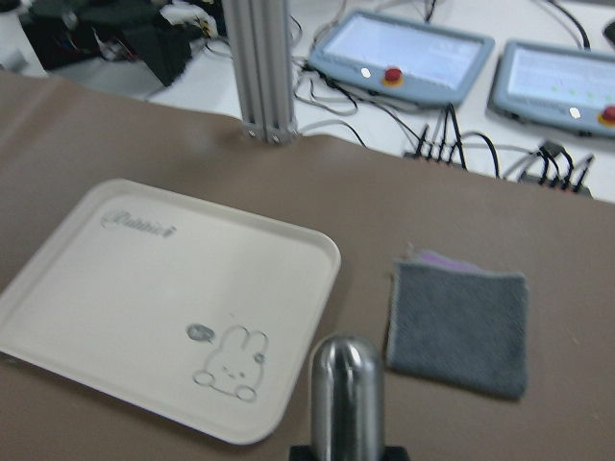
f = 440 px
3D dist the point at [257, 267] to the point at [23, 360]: 0.233 meters
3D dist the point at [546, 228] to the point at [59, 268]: 0.527 meters
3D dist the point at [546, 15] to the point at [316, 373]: 1.062 meters
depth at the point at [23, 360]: 0.411 meters
